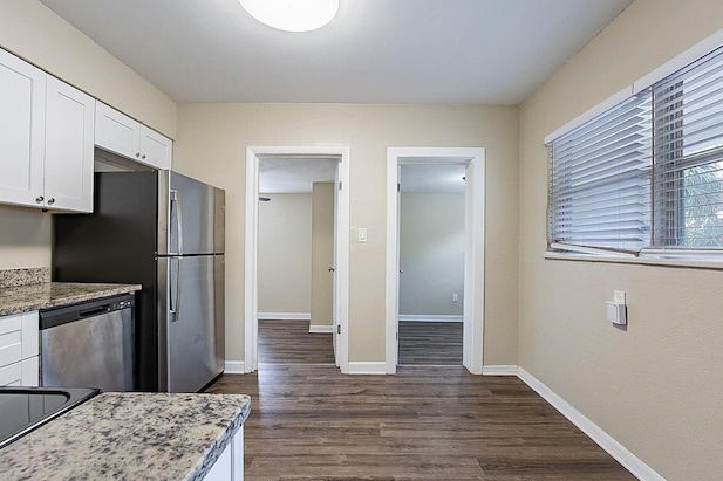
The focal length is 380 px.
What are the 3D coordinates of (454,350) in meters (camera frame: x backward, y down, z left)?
(-4.26, 1.25, -1.05)

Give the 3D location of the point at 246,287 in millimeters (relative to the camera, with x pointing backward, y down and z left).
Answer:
(-3328, 412, 1009)

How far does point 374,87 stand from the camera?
294cm

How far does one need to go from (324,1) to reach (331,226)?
11.8 ft

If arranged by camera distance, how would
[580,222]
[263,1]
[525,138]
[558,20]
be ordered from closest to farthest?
[263,1], [558,20], [580,222], [525,138]

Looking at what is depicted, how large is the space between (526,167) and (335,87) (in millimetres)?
1732

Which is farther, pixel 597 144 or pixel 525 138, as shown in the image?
pixel 525 138

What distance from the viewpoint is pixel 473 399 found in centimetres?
277

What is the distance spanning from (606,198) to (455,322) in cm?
424

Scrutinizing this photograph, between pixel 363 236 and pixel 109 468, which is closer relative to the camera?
pixel 109 468

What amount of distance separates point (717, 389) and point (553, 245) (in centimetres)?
138

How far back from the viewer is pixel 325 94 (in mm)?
3094

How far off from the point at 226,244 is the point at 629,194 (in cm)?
295

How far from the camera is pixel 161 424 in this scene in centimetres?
63

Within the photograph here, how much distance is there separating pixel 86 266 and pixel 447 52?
2.67 meters

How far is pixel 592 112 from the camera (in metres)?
2.23

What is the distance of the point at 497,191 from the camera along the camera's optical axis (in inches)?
131

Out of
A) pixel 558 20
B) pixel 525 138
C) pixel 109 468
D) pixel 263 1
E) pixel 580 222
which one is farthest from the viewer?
pixel 525 138

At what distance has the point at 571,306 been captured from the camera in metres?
2.46

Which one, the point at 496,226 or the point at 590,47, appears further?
the point at 496,226

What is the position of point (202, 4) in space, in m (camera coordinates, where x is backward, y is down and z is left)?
(-1.96, -1.23, 0.83)

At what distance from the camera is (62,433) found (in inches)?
23.3

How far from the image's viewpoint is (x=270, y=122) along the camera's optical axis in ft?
10.9
